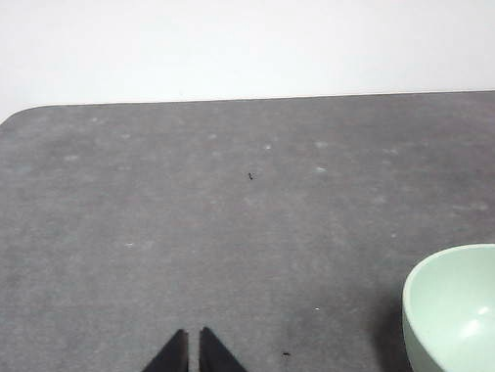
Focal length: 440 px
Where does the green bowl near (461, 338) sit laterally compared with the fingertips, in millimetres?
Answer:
Roughly 159mm to the right.
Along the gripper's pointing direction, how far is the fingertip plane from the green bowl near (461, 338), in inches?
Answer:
It's 4.9in.
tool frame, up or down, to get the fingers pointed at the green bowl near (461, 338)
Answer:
Shift down.
